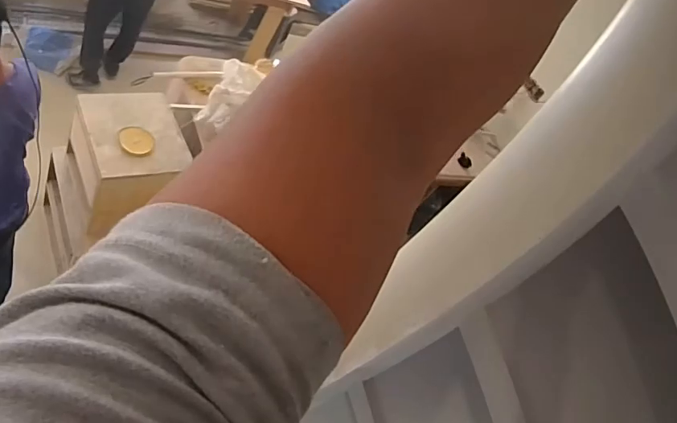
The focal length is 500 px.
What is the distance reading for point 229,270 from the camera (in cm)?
15.1

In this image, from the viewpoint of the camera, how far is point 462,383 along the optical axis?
0.764 metres

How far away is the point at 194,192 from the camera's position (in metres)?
0.173

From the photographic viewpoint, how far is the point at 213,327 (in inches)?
5.53

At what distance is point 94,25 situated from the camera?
267.0 cm

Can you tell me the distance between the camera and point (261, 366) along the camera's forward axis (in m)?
0.147

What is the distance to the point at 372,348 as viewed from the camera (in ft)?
1.908
